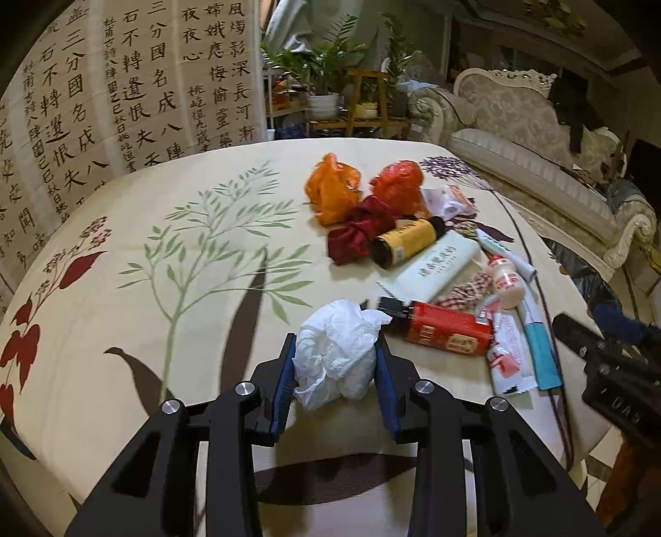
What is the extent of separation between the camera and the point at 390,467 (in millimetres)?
94

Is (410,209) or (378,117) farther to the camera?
(378,117)

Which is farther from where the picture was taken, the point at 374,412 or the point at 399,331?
the point at 399,331

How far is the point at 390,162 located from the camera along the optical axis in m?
0.339

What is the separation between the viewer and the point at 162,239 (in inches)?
8.34

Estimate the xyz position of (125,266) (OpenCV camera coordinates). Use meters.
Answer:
(-0.201, -0.011, 0.185)

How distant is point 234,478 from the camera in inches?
1.65

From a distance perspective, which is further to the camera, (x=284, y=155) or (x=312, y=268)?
(x=284, y=155)

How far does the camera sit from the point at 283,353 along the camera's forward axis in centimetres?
10.0

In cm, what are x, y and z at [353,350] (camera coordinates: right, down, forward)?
(0.8, 2.9, 9.8)

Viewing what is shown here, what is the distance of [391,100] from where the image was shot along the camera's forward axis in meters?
1.075

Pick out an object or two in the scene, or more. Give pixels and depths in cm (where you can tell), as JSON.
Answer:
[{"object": "crumpled white tissue", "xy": [336, 353], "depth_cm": 9.8}, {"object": "small yogurt bottle", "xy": [506, 283], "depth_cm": 14.8}, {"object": "yellow bottle", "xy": [407, 244], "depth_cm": 17.9}, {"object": "red bottle", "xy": [444, 333], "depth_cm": 12.8}, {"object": "calligraphy screen", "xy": [103, 103]}, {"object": "white box", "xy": [440, 262], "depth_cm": 17.6}]

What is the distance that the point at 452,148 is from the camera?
1313 mm

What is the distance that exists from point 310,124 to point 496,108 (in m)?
1.548

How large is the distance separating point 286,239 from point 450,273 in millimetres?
133

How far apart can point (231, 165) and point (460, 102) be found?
5.891ft

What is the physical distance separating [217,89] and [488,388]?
109.1 centimetres

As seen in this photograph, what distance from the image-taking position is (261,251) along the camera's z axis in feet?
0.651
